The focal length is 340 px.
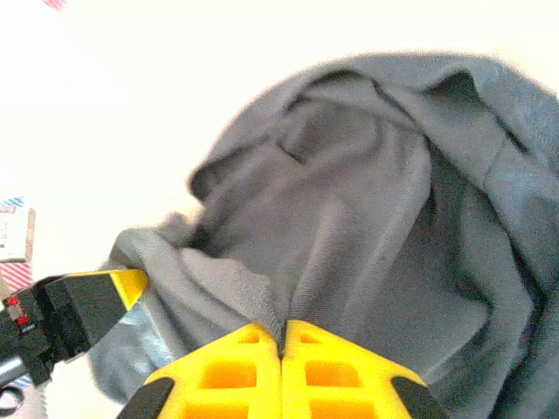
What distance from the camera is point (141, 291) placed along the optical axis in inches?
11.47

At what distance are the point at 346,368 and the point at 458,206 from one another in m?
0.15

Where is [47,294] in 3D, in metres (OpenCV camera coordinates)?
(-0.169, 0.062, 0.252)

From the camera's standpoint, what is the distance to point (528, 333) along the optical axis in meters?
0.17

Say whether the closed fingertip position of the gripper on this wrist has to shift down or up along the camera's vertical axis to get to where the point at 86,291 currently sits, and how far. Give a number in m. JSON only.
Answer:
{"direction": "down", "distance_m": 0.028}

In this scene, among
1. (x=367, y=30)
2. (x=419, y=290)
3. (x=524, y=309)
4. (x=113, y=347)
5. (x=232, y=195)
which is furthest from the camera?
(x=113, y=347)

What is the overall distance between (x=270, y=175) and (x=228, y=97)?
0.320ft

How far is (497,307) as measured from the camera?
0.17 meters

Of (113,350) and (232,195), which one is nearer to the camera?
(232,195)

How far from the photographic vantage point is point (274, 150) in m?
0.26

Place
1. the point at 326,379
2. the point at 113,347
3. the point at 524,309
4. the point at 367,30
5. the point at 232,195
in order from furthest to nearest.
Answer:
the point at 113,347 > the point at 232,195 > the point at 367,30 > the point at 524,309 > the point at 326,379

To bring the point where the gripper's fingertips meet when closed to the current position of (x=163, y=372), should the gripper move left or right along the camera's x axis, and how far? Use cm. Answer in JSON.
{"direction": "left", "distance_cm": 2.3}

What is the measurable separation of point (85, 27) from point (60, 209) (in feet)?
0.91

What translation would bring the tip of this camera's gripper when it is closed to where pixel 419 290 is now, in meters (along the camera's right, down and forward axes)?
(0.083, 0.011, 0.107)

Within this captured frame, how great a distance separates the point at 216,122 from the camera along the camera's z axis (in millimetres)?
324

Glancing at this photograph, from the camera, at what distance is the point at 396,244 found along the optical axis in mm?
193

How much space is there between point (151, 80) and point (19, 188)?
16.08 inches

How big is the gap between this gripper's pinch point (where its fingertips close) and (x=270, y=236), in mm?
164

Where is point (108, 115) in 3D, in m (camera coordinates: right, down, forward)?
(-0.216, -0.124, 0.443)

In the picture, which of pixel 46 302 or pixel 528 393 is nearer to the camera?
pixel 528 393

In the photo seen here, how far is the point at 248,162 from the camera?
27.8 cm

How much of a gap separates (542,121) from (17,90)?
0.79m

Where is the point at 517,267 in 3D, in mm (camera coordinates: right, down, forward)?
(124, 29, 175)

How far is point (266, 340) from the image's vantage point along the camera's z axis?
79 millimetres

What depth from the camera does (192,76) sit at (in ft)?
1.11

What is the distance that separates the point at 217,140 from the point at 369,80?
0.14 m

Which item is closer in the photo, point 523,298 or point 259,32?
point 523,298
